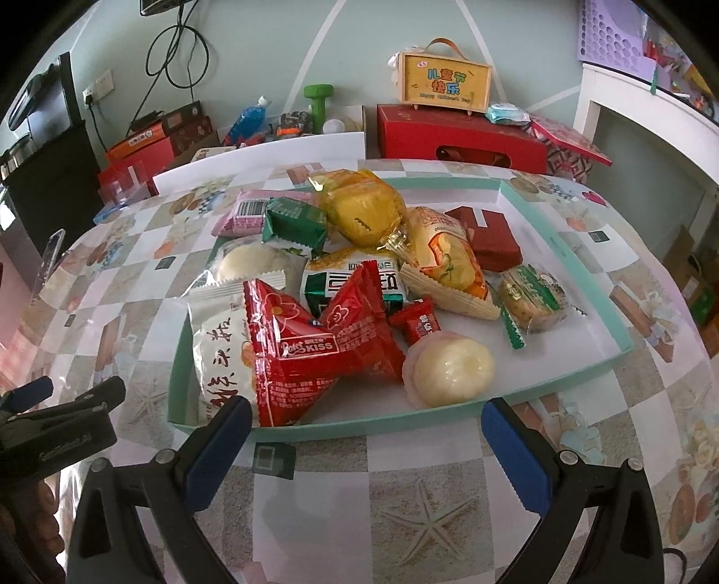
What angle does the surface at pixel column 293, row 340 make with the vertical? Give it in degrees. Approximately 62°
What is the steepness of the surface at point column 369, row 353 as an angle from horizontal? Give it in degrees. Approximately 57°
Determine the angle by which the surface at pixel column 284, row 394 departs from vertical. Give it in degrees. Approximately 41°
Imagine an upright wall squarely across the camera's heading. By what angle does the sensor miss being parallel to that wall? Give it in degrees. Approximately 48°
